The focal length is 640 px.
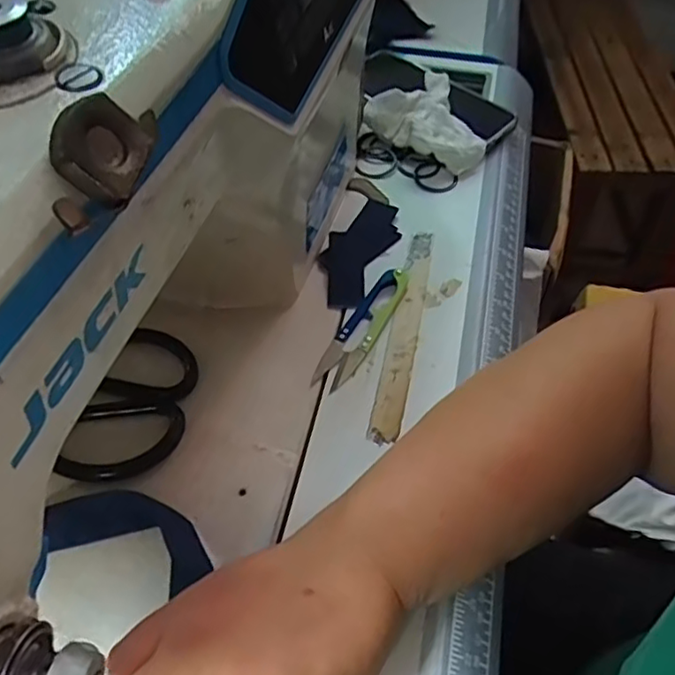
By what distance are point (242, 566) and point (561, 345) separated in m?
0.201

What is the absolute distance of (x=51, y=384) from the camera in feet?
0.591

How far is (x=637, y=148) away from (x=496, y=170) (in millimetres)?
613

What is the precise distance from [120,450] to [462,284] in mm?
243

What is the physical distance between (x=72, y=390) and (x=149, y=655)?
0.118m

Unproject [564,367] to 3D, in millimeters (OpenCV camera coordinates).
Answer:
(119, 16, 333)

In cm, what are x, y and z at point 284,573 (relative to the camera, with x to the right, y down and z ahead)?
(-2.2, 9.7, 26.2)

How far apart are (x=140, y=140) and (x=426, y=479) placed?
18.7cm

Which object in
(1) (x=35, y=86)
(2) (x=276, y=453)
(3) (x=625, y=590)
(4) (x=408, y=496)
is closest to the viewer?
(1) (x=35, y=86)

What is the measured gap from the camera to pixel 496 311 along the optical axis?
0.432 meters

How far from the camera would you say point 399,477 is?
0.964 feet

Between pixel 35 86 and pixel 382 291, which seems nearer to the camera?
pixel 35 86

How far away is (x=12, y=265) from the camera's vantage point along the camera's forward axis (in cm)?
15.3

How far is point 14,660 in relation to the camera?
179 mm

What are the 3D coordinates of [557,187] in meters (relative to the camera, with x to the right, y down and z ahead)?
(0.331, -0.226, 0.959)

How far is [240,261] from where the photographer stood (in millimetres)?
364

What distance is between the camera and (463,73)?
0.592m

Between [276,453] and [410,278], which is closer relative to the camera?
[276,453]

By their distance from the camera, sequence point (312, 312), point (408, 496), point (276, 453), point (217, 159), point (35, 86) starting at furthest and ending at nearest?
point (312, 312) → point (276, 453) → point (408, 496) → point (217, 159) → point (35, 86)

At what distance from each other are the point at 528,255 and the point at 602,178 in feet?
1.253

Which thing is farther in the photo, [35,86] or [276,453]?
[276,453]

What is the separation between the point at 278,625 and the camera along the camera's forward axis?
0.245 meters

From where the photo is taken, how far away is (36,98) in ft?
0.584
